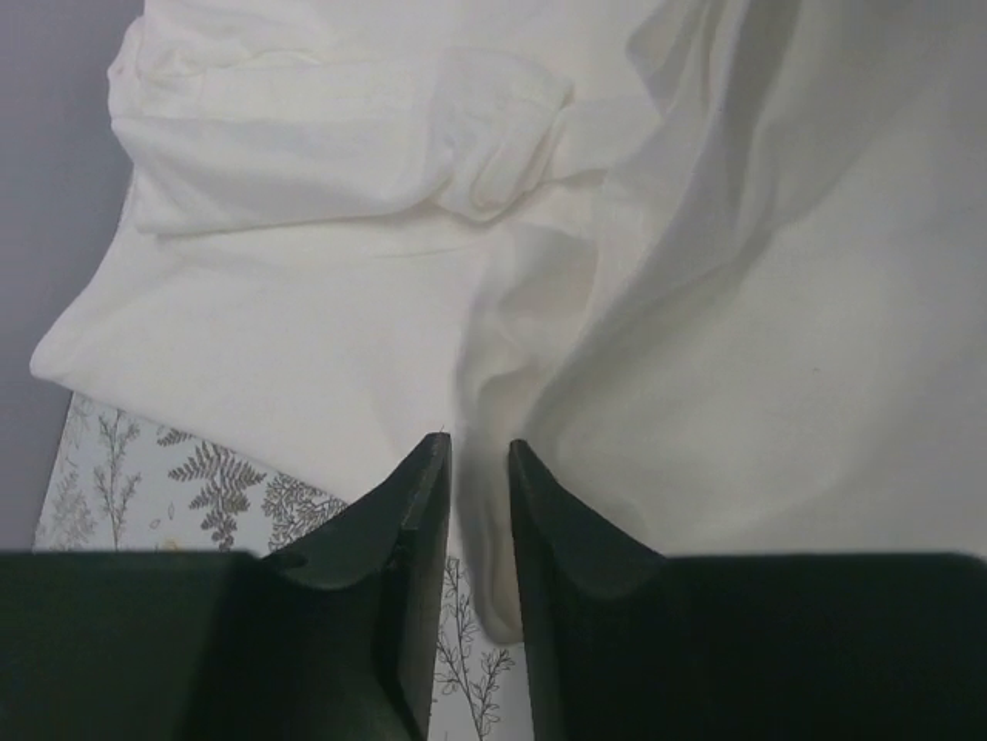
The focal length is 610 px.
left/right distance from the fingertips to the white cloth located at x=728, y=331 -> Looks like 6.9 cm to the right.
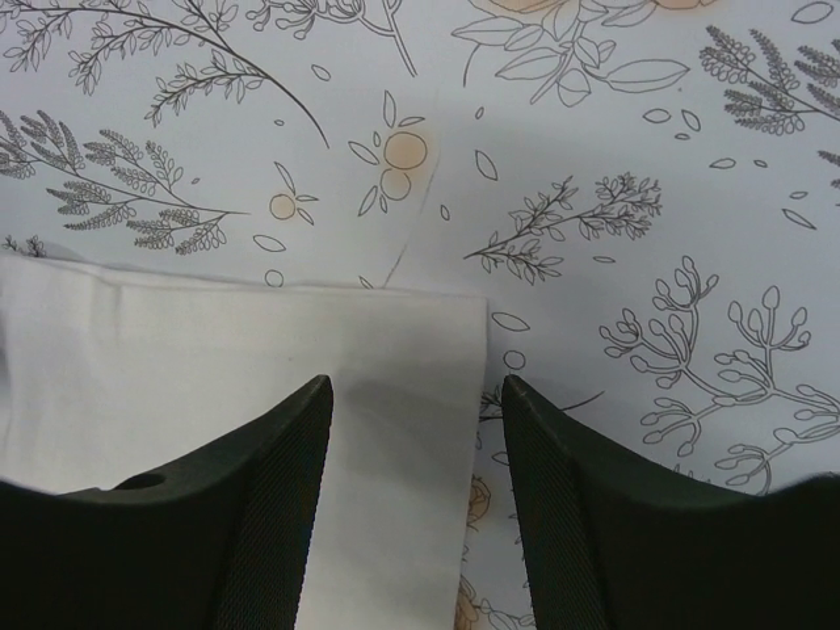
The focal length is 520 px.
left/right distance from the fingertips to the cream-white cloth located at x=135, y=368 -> Looks like 9.7 cm to the left.
